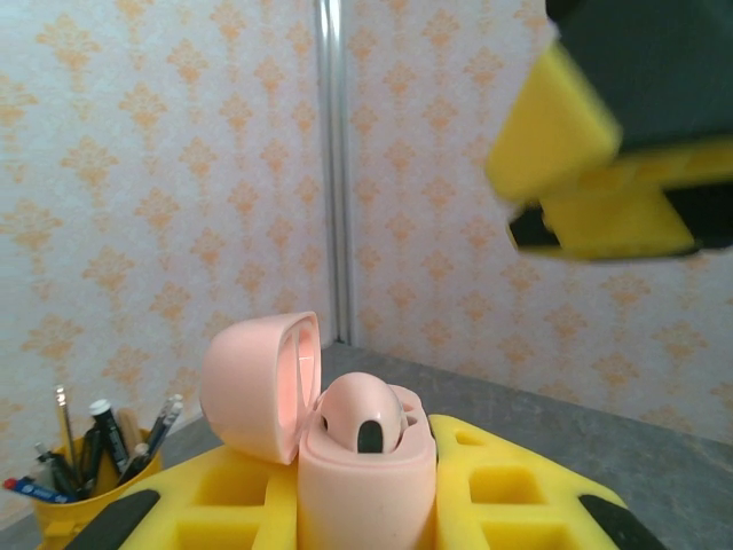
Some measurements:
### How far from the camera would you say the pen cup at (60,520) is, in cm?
About 31.2 centimetres

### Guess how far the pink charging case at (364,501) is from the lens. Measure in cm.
About 5.7 centimetres

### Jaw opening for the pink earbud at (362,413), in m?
About 0.013 metres

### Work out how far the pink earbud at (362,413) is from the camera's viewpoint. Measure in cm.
About 6.3 centimetres

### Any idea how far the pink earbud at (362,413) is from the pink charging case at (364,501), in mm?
About 11 millimetres

